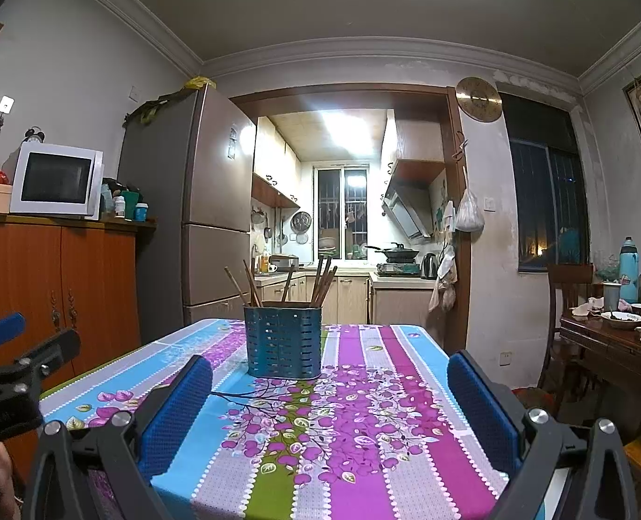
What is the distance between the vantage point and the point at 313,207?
13.253 feet

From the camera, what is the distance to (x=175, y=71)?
159.6 cm

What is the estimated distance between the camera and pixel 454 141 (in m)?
1.595

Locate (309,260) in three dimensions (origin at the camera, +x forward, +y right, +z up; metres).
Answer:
(3.964, -0.148, 0.001)

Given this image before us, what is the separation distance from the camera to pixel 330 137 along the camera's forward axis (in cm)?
314.5

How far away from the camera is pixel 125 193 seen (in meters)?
1.004

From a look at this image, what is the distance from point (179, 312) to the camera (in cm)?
113.6

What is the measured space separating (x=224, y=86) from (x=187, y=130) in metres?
1.042

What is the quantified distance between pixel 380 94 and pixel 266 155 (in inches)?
49.83

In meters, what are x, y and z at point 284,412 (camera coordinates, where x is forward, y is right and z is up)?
(0.391, -0.057, -0.231)

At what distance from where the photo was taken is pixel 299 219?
3.982 metres

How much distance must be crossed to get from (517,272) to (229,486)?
189.7cm

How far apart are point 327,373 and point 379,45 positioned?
2.133 m

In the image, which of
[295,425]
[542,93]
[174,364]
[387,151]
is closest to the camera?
[295,425]

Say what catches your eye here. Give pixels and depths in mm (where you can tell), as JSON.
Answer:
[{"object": "window", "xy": [341, 211]}, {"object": "holder", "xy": [283, 342], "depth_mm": 514}, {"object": "microwave", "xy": [56, 181]}, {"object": "fridge", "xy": [189, 202], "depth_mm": 1127}]

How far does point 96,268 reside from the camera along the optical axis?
861 millimetres

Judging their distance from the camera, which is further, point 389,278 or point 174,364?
point 389,278
